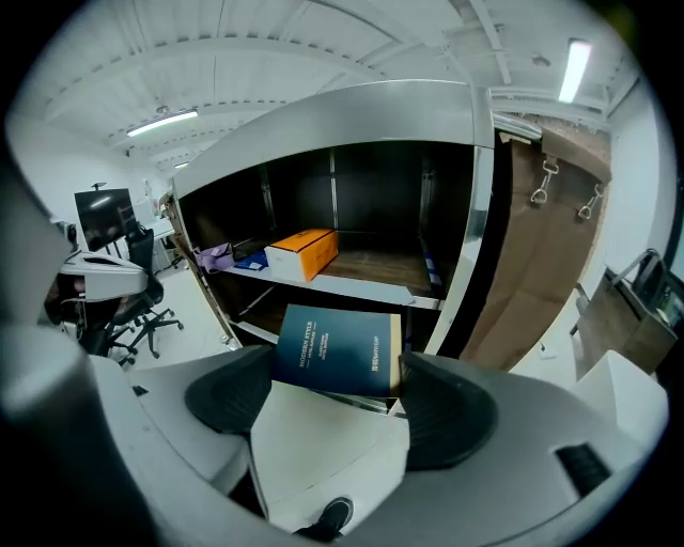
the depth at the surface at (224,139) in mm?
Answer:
Approximately 210 mm
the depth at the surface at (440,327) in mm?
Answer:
Approximately 244 mm
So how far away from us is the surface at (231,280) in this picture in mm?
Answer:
Approximately 622 mm
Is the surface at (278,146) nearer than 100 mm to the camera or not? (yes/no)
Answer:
No
